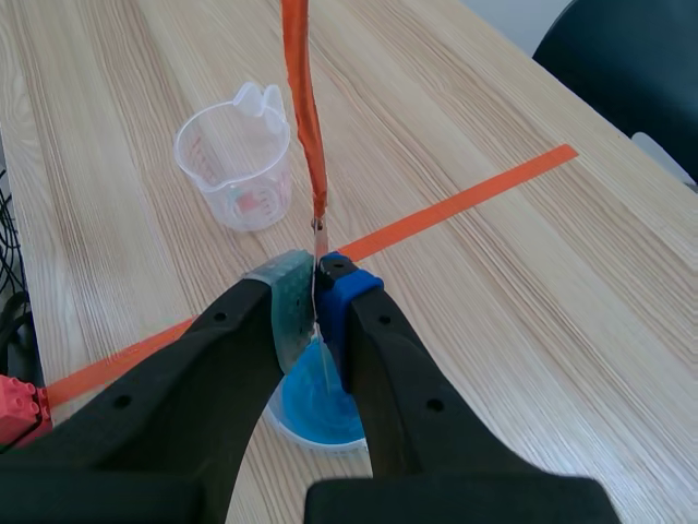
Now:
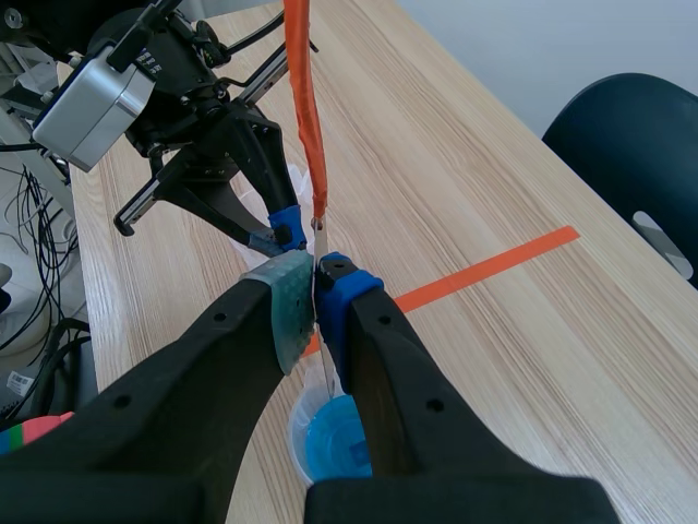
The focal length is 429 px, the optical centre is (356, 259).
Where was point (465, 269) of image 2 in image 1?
[454, 195]
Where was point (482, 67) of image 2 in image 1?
out of view
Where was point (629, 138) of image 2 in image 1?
[628, 48]
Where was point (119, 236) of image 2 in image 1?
[59, 183]
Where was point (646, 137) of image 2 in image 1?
[646, 45]
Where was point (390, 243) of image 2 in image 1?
[370, 173]
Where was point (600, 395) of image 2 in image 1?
[612, 321]
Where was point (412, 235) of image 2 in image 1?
[394, 163]
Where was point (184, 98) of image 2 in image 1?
out of view
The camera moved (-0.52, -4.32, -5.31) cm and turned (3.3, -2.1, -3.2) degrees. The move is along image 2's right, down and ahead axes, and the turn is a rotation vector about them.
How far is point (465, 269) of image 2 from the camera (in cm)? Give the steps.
In image 1: (454, 195)
Lens distortion: small
Corrected for the turn = (454, 195) rotated by (-3.3, 2.1, 3.2) degrees = (473, 226)
Parallax in y = 226 - 269 = -43 px
Pixels from centre = 226 - 259 = -33 px
Depth = (focal length * move down - pixels from centre * move ahead) / parallax = (429 * (-4.32) - (-33) * (-5.31)) / (-43) = (-1853.28 - 175.23) / (-43) = -2028.51 / (-43) = 47.2 cm
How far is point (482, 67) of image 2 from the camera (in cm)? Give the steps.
In image 1: out of view, so can't triangulate
Depth: about 83.5 cm
